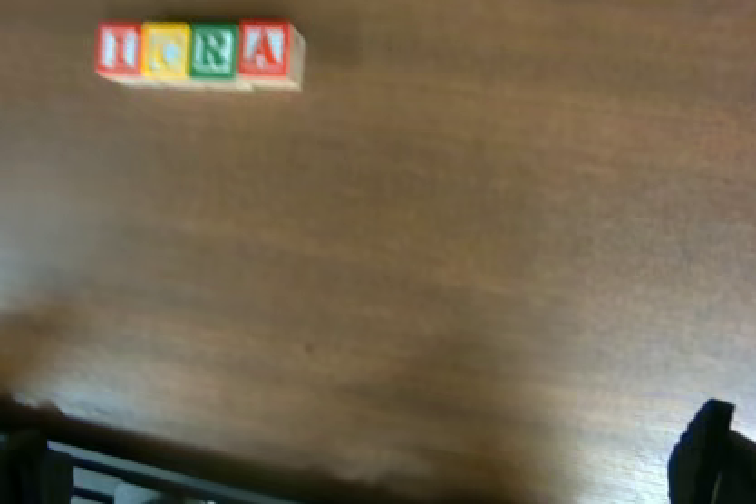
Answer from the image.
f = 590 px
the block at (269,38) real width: 1.4 in
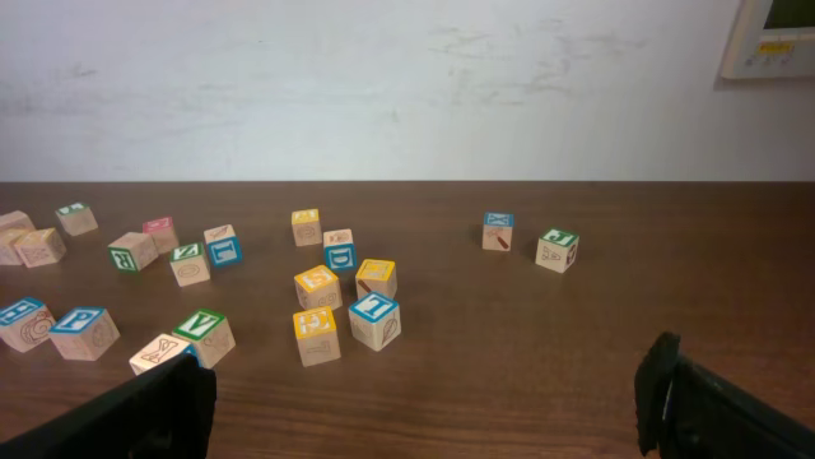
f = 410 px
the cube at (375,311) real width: 1.8 in
